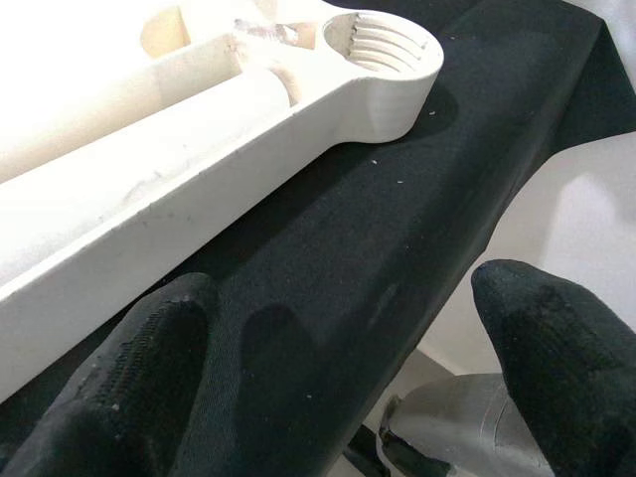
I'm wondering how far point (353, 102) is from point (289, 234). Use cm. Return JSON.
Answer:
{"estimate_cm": 6.2}
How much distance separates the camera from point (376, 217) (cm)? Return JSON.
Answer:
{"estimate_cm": 17.3}
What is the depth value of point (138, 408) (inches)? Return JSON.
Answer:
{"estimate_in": 2.5}
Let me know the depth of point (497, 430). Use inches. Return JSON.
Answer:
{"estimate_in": 13.4}
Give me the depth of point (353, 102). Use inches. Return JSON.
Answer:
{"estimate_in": 6.7}
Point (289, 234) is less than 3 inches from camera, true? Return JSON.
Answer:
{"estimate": false}
